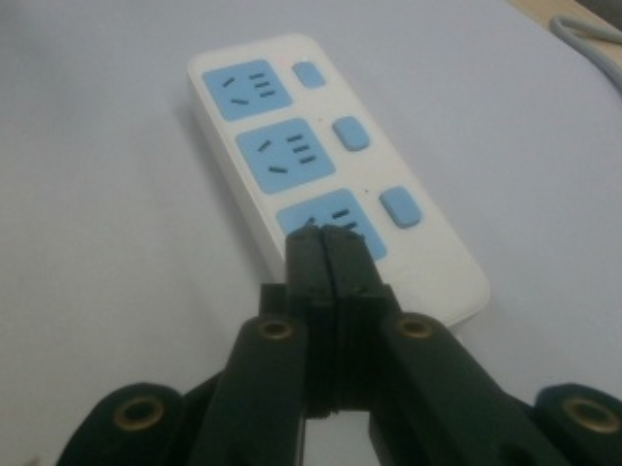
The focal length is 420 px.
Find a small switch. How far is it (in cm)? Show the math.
Location: (399, 204)
Edge pixels: (389, 189), (413, 226)
Apparent span = sqrt((413 - 389)**2 + (226 - 189)**2) = 44 px
True span ~ 1.9 cm
Distance from the camera = focal length * true span / apparent span = 420 * 1.9 / 44 = 18.1 cm
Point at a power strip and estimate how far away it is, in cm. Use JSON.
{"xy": [313, 167], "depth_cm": 18.1}
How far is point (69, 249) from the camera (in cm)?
18.4
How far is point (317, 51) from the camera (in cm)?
22.0
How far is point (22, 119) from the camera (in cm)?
21.5
